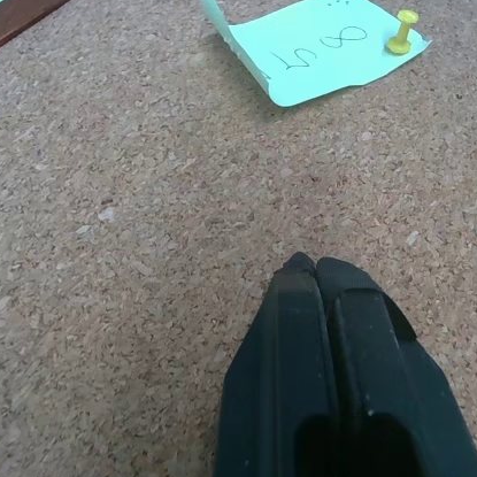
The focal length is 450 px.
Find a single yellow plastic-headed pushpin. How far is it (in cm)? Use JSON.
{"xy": [405, 33], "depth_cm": 14.6}
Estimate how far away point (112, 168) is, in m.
0.12
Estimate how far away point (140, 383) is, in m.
0.09
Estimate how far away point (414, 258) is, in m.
0.11
